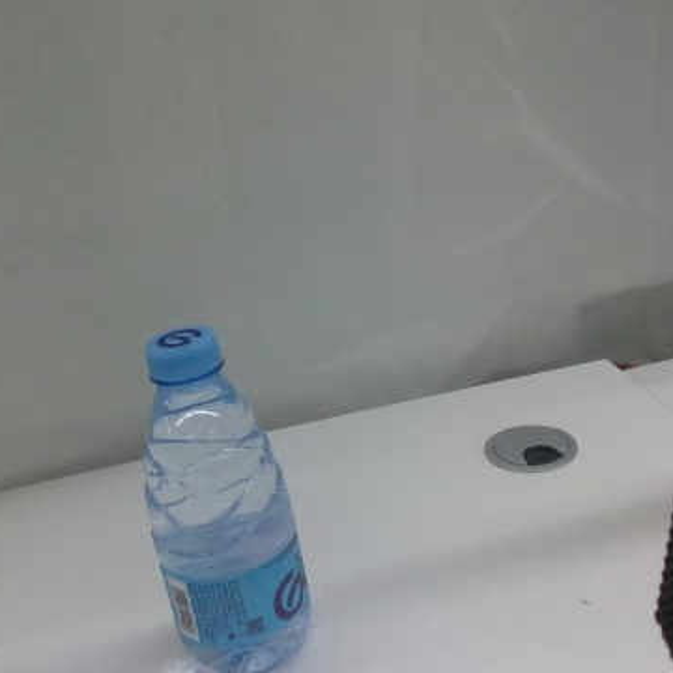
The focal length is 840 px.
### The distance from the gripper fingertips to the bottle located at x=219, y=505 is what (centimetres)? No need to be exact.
About 26 cm straight-line.

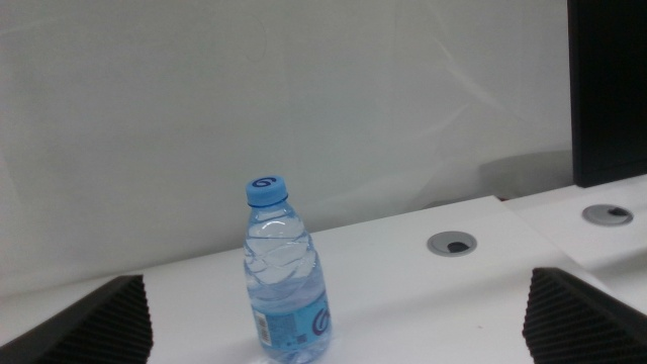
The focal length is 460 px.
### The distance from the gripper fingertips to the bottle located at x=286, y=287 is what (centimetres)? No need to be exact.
About 26 cm straight-line.

